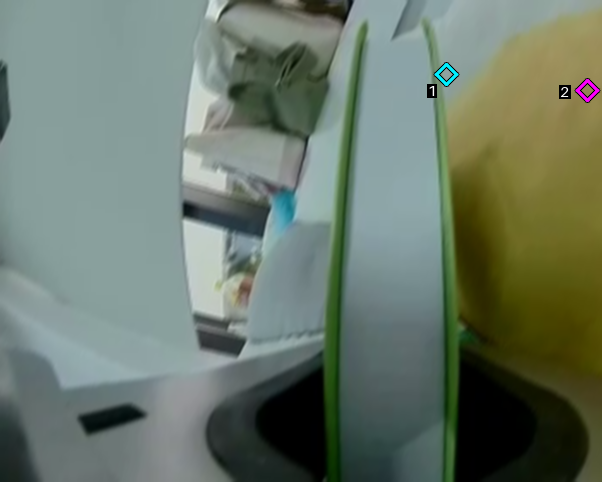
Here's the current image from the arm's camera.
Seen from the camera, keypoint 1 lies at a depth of 22.6 centimeters.
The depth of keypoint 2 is 6.5 centimeters.
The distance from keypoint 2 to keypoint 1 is 19.8 centimeters.
